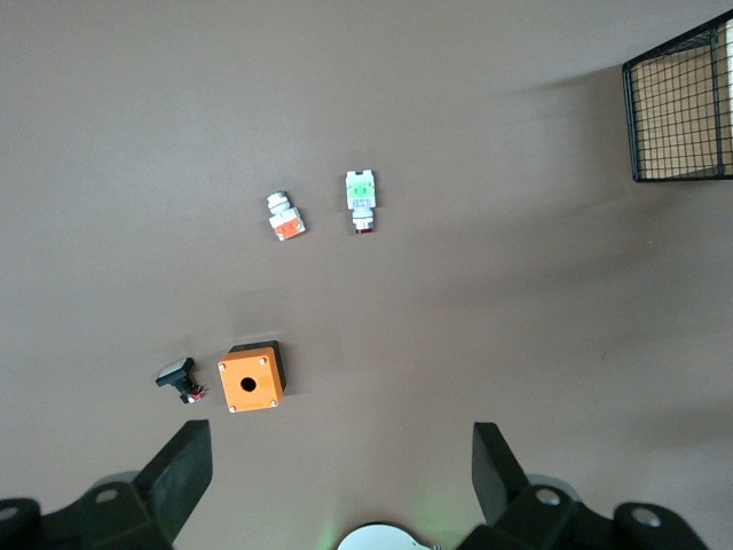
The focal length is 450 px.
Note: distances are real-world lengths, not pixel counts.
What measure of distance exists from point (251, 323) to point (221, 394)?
0.126m

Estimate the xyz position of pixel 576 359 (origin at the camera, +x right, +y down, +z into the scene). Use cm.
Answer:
(31.1, 11.9, 66.6)

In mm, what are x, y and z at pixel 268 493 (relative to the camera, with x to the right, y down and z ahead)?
(-165, 347, 718)

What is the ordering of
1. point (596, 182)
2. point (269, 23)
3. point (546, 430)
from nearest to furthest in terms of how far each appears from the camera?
point (269, 23)
point (596, 182)
point (546, 430)

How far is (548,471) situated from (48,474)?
804mm

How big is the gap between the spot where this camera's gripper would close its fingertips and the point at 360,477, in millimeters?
602

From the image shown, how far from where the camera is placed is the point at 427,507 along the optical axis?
2.367 ft

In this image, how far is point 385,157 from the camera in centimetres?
60.7

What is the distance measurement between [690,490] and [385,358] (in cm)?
54.4

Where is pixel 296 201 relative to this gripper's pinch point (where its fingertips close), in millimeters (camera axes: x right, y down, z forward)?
(-93, -172, 456)

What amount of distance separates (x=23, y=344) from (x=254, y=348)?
1.168ft

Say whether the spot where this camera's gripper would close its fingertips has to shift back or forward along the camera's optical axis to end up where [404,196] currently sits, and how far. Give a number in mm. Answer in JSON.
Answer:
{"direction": "forward", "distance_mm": 454}

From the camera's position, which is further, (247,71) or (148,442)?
(148,442)

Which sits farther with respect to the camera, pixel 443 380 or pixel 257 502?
pixel 257 502

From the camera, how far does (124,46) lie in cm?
57.9

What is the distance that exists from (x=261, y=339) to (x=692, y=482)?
0.722 meters

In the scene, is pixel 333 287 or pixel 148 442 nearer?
pixel 333 287

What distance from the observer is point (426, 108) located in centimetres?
59.4

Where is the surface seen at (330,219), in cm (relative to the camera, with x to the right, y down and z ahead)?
(-5.6, -8.5, 62.5)

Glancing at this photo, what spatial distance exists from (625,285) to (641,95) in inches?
10.20

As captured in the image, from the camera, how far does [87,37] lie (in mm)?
577

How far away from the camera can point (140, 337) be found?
0.663m

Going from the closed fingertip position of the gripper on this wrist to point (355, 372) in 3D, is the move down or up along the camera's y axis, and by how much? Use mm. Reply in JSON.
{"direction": "down", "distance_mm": 79}

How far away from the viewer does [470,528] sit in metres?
0.730

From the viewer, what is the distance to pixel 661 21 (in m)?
0.570

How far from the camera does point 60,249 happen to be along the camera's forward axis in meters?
0.635

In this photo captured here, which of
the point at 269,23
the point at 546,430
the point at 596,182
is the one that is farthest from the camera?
the point at 546,430
